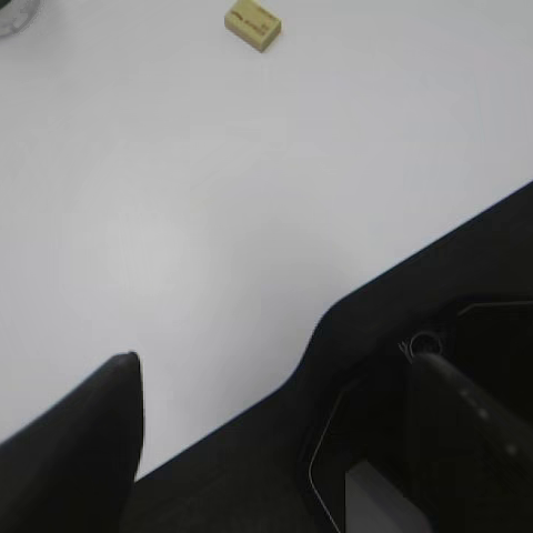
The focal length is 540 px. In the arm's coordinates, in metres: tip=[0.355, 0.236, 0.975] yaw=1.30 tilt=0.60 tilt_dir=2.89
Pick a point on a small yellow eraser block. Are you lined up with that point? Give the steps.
Small yellow eraser block: at (247, 19)
Where the gripper would land if lowered straight down: (271, 389)
Error right in the image ≈ -0.017 m
Error up in the image ≈ 0.230 m
Image right, in the arm's axes = (cos(yaw), sin(yaw)) = (cos(1.30), sin(1.30)) = (0.267, 0.964)
Image up, in the arm's axes = (-sin(yaw), cos(yaw)) = (-0.964, 0.267)
Move = error right × image right + error up × image up = -0.017 × (0.267, 0.964) + 0.230 × (-0.964, 0.267) = (-0.226, 0.045) m
New position = tip + move = (0.355, 0.236) + (-0.226, 0.045) = (0.129, 0.281) m
Length of the move = √((-0.226)² + 0.045²) = 0.230 m
Lined up (within 0.02 m)? 0.230 ≥ 0.02, so no
